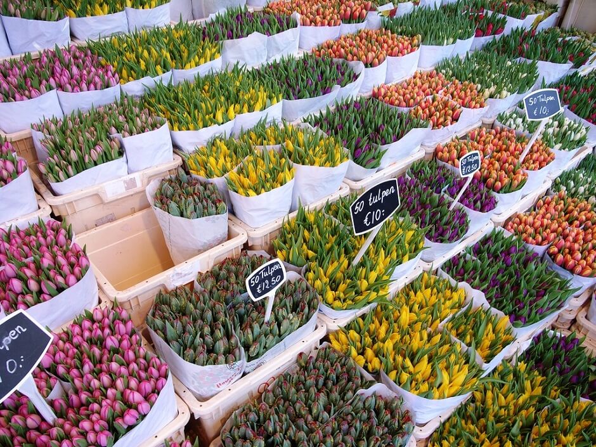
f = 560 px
width of the cream plastic crate seen at x=145, y=260: 1.2 feet
camera-to-sign holder stick seen at x=366, y=244 distance: 5.0 feet
physical length of the price tag seen at x=373, y=211: 0.8 feet
camera range to the price tag seen at x=373, y=211: 4.9 feet
distance from camera to the cream plastic crate seen at x=145, y=260: 6.2 feet
